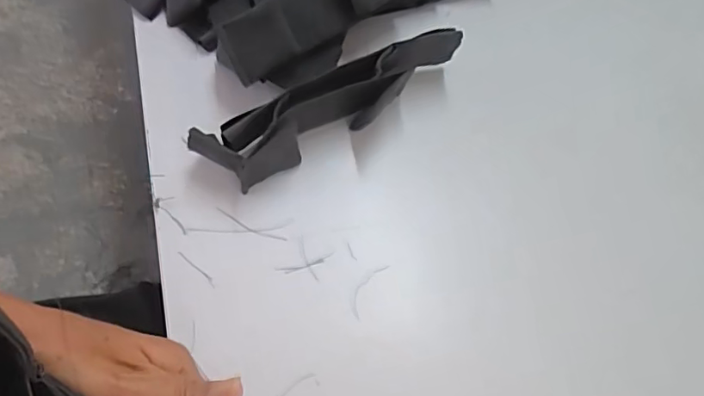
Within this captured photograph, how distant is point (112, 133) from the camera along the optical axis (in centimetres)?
132.6

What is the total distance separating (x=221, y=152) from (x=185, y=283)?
92mm

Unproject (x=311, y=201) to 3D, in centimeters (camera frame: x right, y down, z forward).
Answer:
(-3.0, 0.3, 40.1)

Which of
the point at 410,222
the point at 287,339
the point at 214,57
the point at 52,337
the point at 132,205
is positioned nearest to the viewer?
the point at 52,337

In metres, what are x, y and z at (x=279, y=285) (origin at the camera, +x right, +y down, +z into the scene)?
(-0.050, 0.060, 0.369)

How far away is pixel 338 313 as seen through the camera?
367 millimetres

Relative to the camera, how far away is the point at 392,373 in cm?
35.5

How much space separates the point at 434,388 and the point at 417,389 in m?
0.011

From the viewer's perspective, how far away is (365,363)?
35.5cm

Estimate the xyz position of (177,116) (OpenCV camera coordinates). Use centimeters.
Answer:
(-13.6, -6.3, 42.3)

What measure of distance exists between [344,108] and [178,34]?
161 millimetres

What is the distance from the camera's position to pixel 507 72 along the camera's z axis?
0.479 m

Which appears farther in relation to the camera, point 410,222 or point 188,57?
point 188,57

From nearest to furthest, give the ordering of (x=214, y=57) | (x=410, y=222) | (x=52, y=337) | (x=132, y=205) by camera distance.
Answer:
(x=52, y=337)
(x=410, y=222)
(x=214, y=57)
(x=132, y=205)

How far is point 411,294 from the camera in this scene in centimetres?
38.3

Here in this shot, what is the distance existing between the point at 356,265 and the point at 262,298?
69 mm

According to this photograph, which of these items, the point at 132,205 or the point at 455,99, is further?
the point at 132,205

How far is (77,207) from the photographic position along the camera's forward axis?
1227 mm

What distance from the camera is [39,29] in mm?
1487

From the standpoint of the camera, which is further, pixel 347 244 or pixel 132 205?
pixel 132 205

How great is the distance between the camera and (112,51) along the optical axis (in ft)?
4.744

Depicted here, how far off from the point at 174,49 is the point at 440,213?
0.828ft

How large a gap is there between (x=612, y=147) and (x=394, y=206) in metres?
0.203
